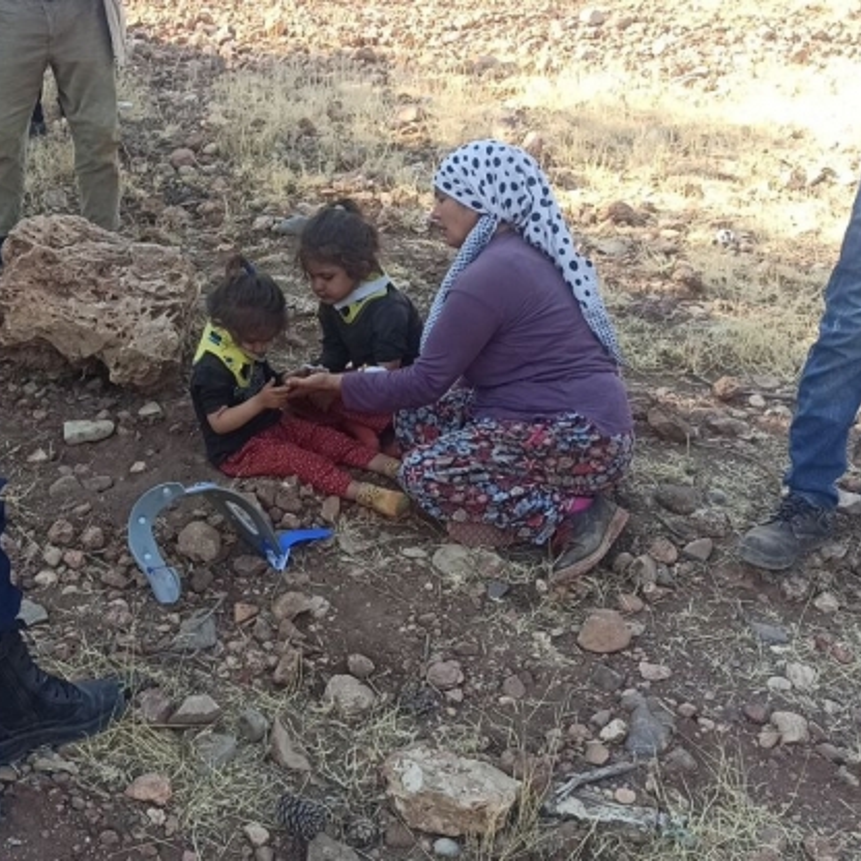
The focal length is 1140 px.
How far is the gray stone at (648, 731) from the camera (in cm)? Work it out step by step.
Opposite edges: (647, 698), (647, 758)
Real size ≈ 14.1 cm
Apparent size = 758 - 698 = 60 px
Depth = focal length * real size / apparent size = 1140 * 14.1 / 60 = 267.9 cm
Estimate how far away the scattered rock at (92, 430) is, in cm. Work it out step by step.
Opposite edges: (62, 432), (115, 429)
Real size ≈ 17.8 cm
Apparent size = sqrt((115 - 62)^2 + (432 - 429)^2) = 53 px
Depth = focal length * real size / apparent size = 1140 * 17.8 / 53 = 382.9 cm
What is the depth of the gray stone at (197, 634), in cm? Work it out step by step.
Opposite edges: (171, 640), (217, 640)
Real size ≈ 11.9 cm
Apparent size = 217 - 171 = 46 px
Depth = focal length * real size / apparent size = 1140 * 11.9 / 46 = 294.9 cm
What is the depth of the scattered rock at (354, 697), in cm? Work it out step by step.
Opposite edges: (323, 696), (377, 696)
Real size ≈ 12.9 cm
Apparent size = 377 - 323 = 54 px
Depth = focal length * real size / apparent size = 1140 * 12.9 / 54 = 272.3 cm
